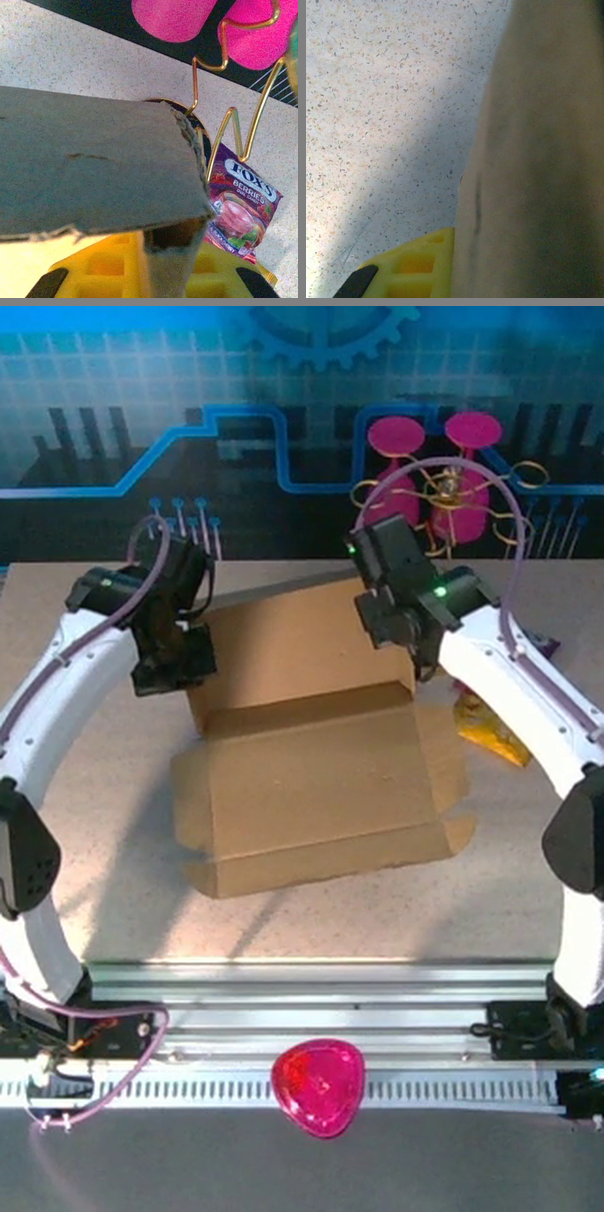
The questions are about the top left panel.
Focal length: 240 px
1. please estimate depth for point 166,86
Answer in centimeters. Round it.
Around 42 cm.
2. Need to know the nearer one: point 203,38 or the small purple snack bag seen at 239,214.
The small purple snack bag seen at 239,214, by the look of it.
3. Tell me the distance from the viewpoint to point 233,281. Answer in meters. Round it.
Approximately 0.06 m.
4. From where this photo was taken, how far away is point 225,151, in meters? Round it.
0.40 m.
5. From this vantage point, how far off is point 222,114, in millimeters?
434 mm or so.
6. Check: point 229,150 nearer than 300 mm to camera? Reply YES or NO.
NO
